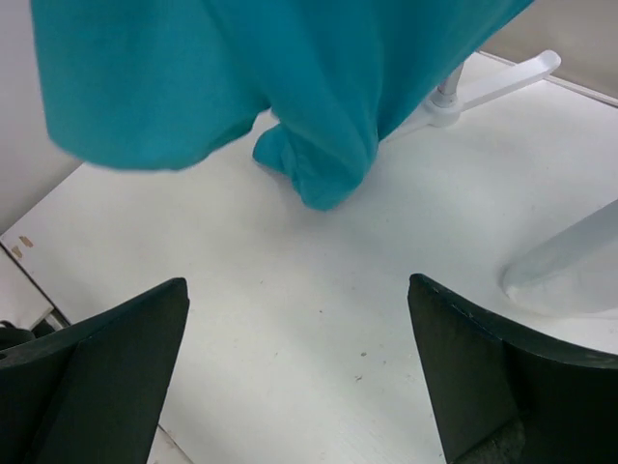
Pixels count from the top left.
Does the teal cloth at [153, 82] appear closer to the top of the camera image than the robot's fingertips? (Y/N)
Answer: Y
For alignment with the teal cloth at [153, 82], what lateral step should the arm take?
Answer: 75mm to the left
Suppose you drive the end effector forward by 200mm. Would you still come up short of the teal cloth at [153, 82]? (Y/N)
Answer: N
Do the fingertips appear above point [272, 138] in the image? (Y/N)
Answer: N
